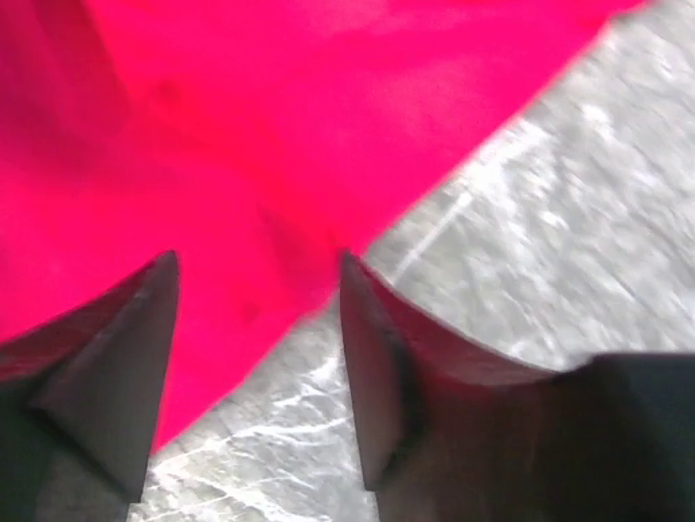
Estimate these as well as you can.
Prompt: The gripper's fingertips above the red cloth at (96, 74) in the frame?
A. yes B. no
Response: B. no

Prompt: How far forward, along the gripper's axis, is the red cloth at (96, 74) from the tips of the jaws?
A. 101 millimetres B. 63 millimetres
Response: A. 101 millimetres

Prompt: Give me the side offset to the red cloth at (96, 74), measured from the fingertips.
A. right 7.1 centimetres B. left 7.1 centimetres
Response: B. left 7.1 centimetres

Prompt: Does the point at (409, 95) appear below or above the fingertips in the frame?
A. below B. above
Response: B. above

